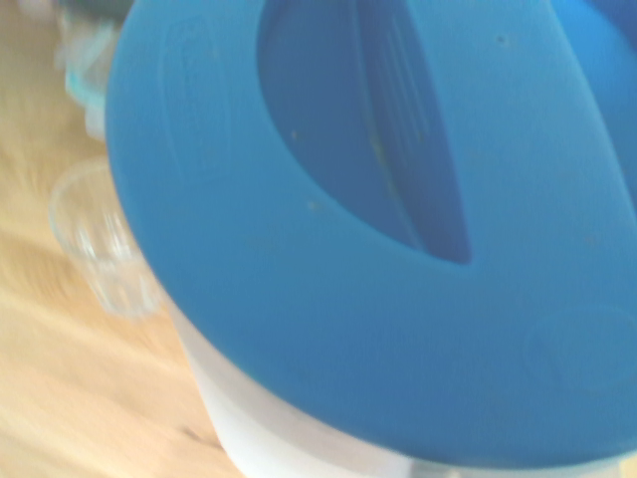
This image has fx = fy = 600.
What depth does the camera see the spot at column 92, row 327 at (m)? 0.559 metres
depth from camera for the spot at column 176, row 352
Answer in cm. 55.6 centimetres
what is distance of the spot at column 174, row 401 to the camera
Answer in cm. 53.7 centimetres
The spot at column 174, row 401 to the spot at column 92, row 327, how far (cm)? 10.5 centimetres
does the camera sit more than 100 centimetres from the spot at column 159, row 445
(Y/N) N
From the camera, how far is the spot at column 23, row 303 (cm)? 56.0 centimetres
